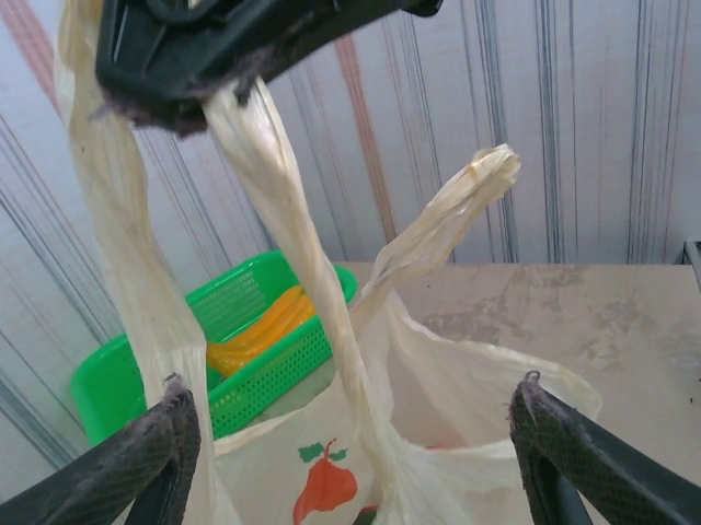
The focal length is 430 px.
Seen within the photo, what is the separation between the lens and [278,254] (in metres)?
0.74

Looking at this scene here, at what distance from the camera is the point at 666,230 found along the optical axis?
2.074 ft

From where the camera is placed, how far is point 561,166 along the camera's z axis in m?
0.65

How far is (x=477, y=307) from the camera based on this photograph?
24.82 inches

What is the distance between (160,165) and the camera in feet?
2.35

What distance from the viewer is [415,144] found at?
735mm

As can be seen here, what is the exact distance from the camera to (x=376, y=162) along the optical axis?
78.5cm

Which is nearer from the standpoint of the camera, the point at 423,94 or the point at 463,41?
the point at 463,41

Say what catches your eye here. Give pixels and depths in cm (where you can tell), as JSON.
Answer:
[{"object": "hanging handle strips", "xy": [318, 284]}, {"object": "bright green basket", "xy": [104, 388], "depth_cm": 59.2}]

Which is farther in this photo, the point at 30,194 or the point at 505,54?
the point at 505,54

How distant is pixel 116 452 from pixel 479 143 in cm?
70.5

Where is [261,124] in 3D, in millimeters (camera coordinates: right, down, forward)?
(-14, -23, 72)

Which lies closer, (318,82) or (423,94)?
(423,94)

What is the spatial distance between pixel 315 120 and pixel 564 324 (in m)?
0.54

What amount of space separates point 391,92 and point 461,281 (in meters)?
0.33

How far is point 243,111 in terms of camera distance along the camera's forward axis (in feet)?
0.23

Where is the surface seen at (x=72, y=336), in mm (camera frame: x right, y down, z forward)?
(-385, 108, 596)

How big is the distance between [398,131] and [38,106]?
0.53 meters
